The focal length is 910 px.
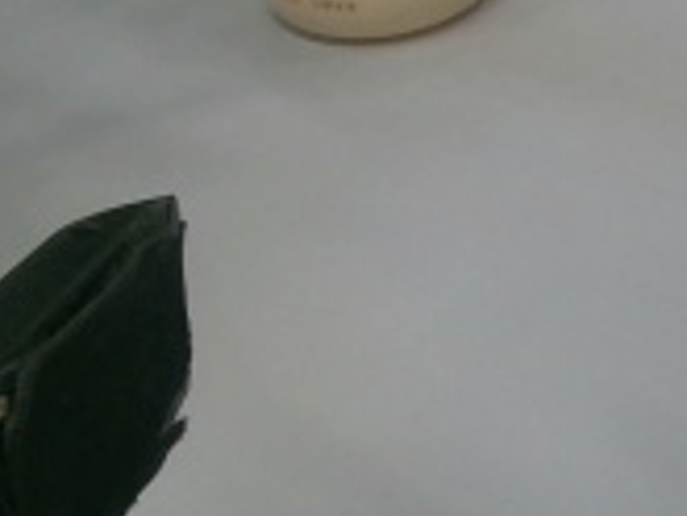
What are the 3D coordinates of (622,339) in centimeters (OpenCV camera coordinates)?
(7.0, 2.0, 22.1)

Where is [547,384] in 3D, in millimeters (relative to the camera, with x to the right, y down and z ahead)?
(49, 30, 215)

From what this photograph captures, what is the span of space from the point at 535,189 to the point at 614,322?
0.060 meters

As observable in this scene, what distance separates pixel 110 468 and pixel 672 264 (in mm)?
189

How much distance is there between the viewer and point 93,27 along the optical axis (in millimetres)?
413

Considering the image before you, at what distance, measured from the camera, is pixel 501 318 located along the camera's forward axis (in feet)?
0.767

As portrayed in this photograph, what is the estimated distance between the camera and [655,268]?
0.776 feet

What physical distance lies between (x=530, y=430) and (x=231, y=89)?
19.6cm

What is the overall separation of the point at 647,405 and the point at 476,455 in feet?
0.135

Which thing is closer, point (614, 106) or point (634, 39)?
point (614, 106)

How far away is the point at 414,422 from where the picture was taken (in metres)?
0.215

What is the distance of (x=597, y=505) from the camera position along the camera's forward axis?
189 mm

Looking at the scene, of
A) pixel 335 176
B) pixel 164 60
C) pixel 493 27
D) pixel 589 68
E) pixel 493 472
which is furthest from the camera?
pixel 164 60

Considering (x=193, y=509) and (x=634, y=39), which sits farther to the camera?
(x=634, y=39)

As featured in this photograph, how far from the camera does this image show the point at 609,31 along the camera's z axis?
335 millimetres

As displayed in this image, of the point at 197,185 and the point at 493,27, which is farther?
the point at 493,27

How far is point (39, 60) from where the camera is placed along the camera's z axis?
15.63 inches

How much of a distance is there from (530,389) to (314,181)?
0.364 ft

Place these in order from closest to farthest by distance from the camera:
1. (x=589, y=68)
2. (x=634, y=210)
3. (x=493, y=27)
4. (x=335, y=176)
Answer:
1. (x=634, y=210)
2. (x=335, y=176)
3. (x=589, y=68)
4. (x=493, y=27)

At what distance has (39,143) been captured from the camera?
34.3 cm

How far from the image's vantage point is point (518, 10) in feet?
1.177

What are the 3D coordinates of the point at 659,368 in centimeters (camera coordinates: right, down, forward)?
(7.6, 2.7, 21.1)

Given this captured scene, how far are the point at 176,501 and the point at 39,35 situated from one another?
27.4cm
